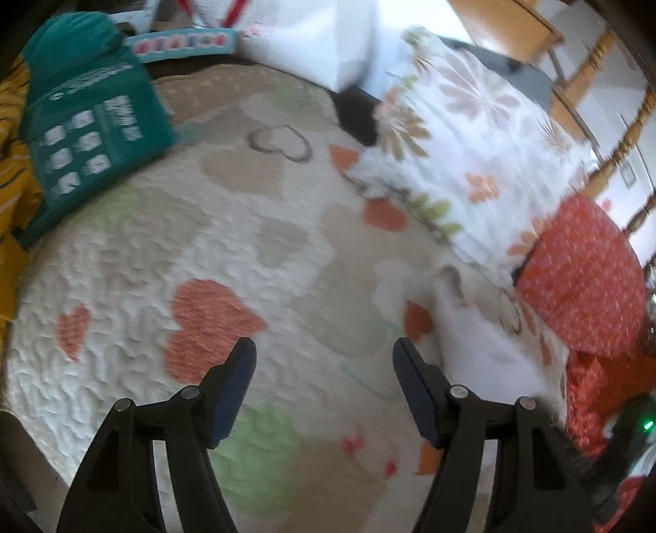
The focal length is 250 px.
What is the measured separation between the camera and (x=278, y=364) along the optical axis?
0.206 metres

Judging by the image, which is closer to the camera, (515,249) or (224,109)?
(224,109)

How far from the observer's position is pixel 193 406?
0.065 metres

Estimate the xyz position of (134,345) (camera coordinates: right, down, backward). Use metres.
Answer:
(-0.150, 0.055, -0.152)

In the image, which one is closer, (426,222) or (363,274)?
(363,274)

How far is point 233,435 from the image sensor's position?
155 mm

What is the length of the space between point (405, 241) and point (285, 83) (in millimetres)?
422

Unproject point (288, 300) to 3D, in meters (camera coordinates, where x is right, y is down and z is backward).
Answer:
(-0.036, 0.025, -0.244)

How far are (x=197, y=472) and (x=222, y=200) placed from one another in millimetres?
271

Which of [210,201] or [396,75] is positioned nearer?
[210,201]

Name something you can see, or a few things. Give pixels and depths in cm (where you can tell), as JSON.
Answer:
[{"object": "garment", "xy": [479, 344]}, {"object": "teal package", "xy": [90, 139]}, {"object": "floral pillow", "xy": [471, 163], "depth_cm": 37.0}, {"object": "heart-patterned quilt", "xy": [245, 254], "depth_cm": 24.7}, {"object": "red dotted cushion", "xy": [581, 270]}, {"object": "white bag", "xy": [311, 37]}]

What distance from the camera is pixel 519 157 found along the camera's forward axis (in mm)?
326

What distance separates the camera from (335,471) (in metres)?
0.170

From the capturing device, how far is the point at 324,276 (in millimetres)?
281

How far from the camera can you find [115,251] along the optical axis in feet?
0.565

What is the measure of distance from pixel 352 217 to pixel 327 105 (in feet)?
1.159

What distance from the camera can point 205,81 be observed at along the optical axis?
0.291m

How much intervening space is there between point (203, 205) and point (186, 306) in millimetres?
118
